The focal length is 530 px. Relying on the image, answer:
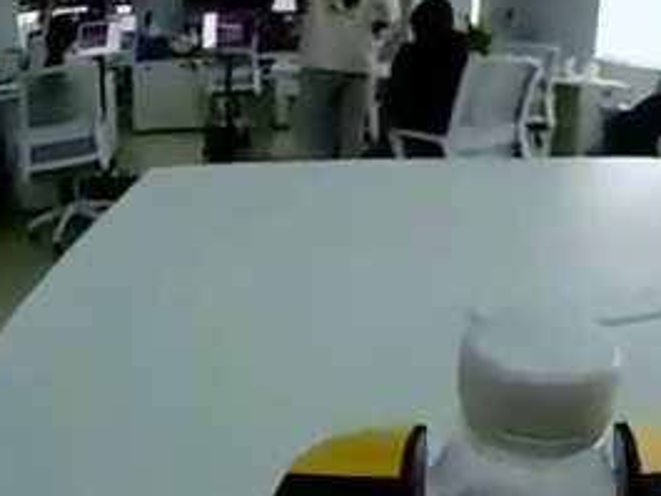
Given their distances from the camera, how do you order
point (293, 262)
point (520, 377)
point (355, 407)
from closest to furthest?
point (520, 377) < point (355, 407) < point (293, 262)

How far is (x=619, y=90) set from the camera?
2.94 m

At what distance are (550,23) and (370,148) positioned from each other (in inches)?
119.32

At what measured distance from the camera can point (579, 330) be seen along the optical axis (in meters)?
0.10

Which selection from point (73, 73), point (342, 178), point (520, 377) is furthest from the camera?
point (73, 73)

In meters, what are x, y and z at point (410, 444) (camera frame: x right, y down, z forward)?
(0.014, 0.040, 0.101)

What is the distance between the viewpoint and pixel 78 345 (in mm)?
414

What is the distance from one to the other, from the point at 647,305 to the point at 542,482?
16.35 inches

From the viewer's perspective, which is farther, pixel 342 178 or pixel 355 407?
pixel 342 178

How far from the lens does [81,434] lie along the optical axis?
1.037ft

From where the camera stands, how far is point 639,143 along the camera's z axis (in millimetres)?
2273

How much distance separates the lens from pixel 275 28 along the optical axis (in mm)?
3257

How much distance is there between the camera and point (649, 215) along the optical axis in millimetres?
652

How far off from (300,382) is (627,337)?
265 millimetres

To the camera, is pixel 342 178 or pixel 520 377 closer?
pixel 520 377

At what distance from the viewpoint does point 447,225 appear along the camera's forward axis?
642mm

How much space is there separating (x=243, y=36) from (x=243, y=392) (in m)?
3.17

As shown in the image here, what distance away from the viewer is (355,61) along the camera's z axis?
2506 mm

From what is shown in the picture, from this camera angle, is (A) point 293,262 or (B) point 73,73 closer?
(A) point 293,262

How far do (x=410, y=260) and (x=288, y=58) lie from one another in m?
3.01

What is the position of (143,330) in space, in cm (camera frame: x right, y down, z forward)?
(-16.8, 7.1, 44.0)

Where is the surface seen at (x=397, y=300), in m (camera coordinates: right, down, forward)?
(0.060, 0.047, 0.475)

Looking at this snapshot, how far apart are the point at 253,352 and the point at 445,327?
158 mm
